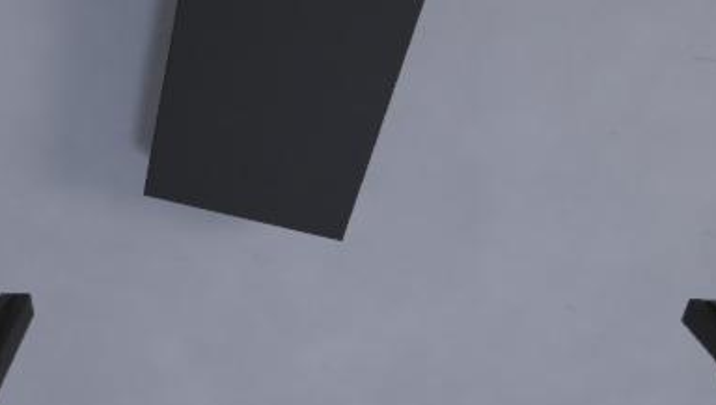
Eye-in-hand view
Please identify which of the box at (301, 2) and the spot at pixel (409, 96) is nearest the camera.
A. the box at (301, 2)
B. the spot at pixel (409, 96)
=> A
Would you say the spot at pixel (638, 254) sits under 55cm away from the camera?
A. Yes
B. No
=> A
The spot at pixel (409, 96) and the box at (301, 2): distance?
A. 32cm
B. 7cm
C. 15cm
D. 70cm
=> B
